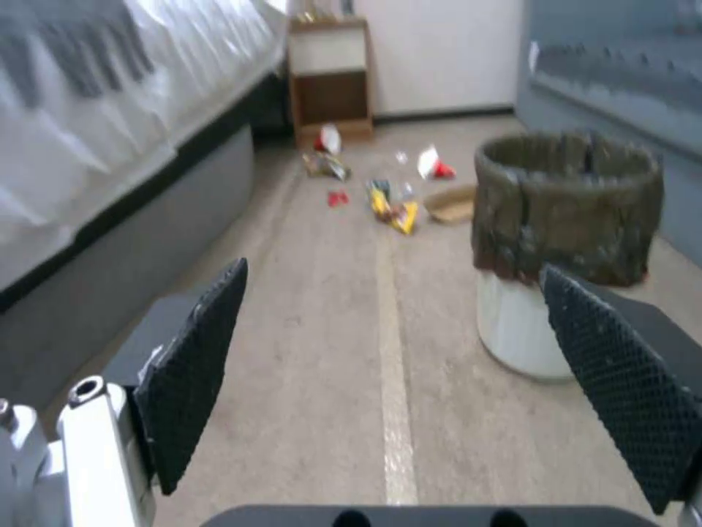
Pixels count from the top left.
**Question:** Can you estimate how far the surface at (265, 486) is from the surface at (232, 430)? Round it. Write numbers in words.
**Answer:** ten centimetres

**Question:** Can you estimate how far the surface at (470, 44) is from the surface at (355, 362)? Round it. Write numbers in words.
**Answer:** one hundred sixty-nine centimetres

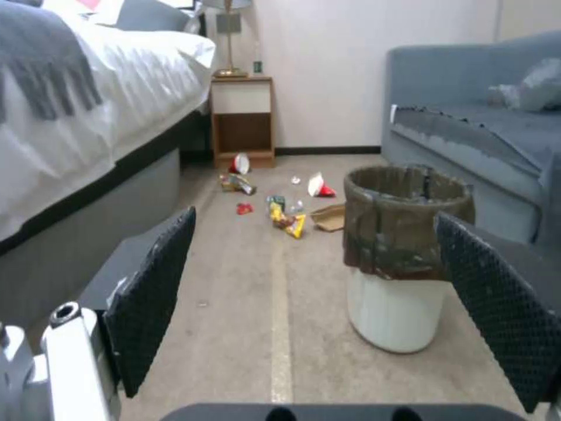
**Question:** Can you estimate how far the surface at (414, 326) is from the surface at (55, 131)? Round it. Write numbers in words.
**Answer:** seventy-six centimetres

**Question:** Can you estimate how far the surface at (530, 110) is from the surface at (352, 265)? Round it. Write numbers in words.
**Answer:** one hundred twenty-six centimetres

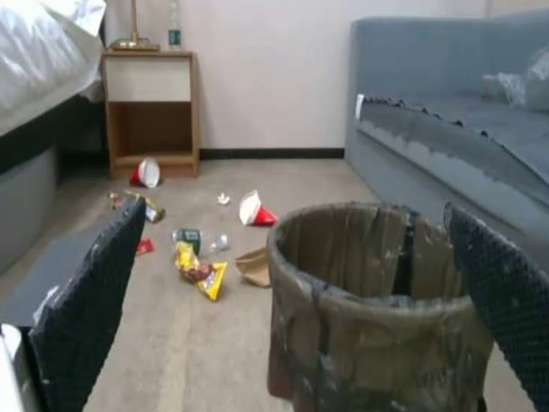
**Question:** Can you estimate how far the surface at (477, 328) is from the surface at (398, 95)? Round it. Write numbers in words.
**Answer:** one hundred fifty-eight centimetres

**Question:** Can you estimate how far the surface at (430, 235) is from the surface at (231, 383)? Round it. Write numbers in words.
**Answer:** thirty-seven centimetres

